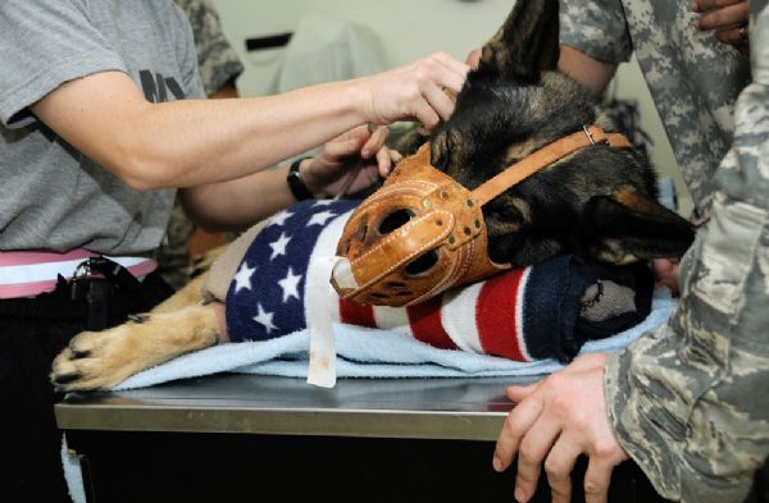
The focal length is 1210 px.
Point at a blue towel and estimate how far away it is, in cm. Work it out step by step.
Pixel: (372, 356)
Edge pixels: (118, 387), (668, 318)
Apparent span = sqrt((668 - 118)^2 + (387 - 318)^2) = 554 px
Actual span: about 58.0 cm
Depth = focal length * actual span / apparent span = 1210 * 58.0 / 554 = 126.7 cm
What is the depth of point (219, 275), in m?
1.413
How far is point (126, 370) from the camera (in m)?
1.284
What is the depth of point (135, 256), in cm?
157.6
